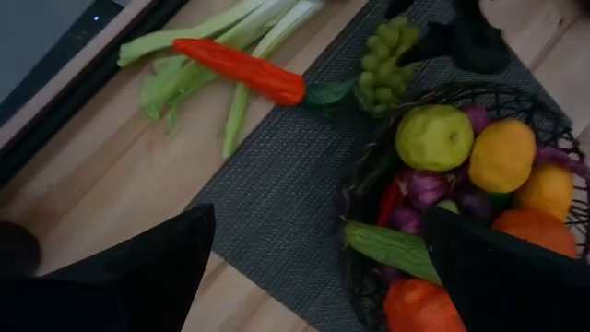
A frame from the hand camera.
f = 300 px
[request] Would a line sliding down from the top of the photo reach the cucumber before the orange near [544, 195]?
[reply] No
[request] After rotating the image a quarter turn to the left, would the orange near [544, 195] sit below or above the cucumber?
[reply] Above
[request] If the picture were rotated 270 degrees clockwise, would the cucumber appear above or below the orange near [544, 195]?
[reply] Below
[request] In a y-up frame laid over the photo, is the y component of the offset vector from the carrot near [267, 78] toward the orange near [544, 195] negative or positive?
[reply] Negative
